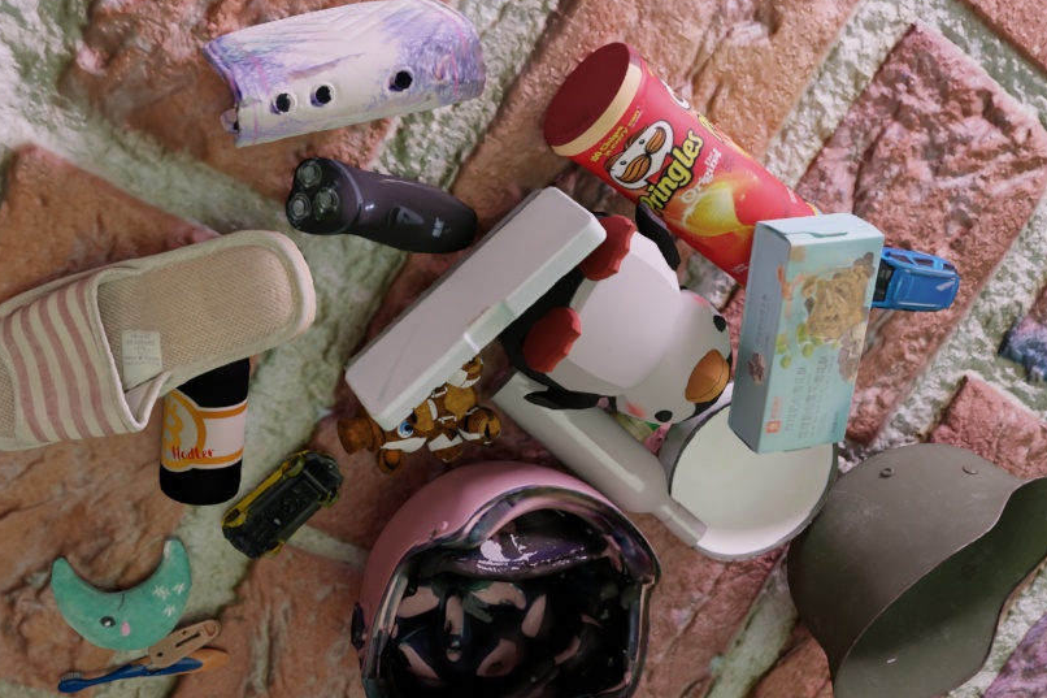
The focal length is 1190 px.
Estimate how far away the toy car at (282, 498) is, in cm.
91.8
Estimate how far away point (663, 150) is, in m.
0.825
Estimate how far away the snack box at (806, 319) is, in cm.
87.5
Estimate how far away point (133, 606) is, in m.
0.900
